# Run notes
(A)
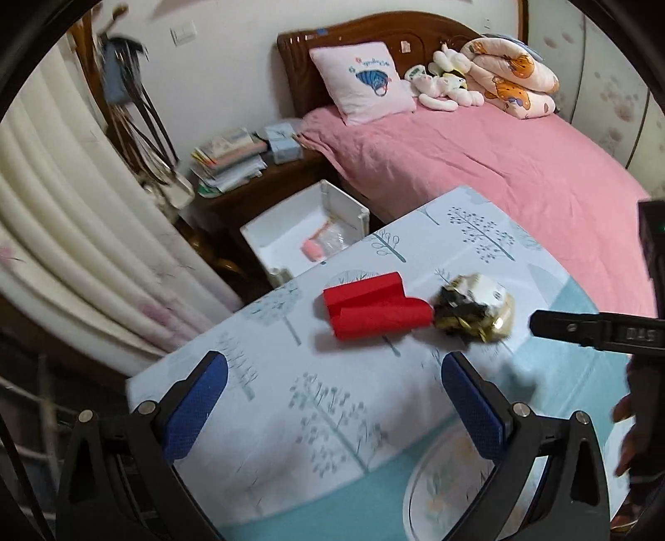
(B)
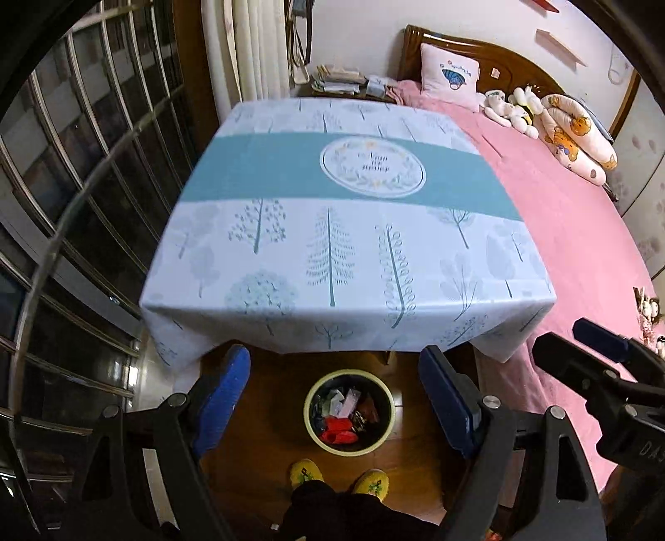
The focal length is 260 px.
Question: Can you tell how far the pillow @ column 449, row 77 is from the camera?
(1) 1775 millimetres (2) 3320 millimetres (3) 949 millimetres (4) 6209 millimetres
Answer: (3) 949 millimetres

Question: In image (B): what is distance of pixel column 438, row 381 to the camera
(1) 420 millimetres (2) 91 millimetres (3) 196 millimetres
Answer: (2) 91 millimetres

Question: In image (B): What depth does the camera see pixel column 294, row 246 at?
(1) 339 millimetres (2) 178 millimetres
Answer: (1) 339 millimetres

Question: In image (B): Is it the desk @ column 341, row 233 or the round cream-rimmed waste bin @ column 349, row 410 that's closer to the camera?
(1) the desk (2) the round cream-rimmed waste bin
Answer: (1) the desk

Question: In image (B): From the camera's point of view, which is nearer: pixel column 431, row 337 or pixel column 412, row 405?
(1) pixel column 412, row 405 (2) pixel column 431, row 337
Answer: (2) pixel column 431, row 337

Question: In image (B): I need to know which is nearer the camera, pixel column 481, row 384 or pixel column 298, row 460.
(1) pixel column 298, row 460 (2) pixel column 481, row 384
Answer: (2) pixel column 481, row 384

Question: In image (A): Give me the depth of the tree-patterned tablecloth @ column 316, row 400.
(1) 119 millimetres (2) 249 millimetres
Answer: (2) 249 millimetres

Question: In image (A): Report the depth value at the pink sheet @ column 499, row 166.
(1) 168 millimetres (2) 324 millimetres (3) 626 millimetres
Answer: (3) 626 millimetres

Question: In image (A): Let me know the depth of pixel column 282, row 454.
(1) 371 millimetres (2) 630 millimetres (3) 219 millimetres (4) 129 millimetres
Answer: (3) 219 millimetres

